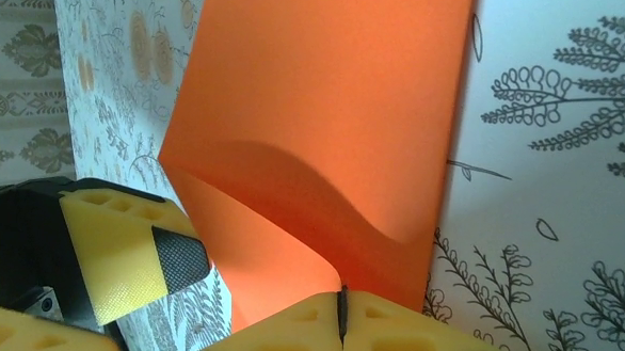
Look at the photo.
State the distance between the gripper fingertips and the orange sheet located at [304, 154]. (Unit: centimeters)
4.3 centimetres.
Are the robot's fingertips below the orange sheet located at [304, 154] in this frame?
Yes.
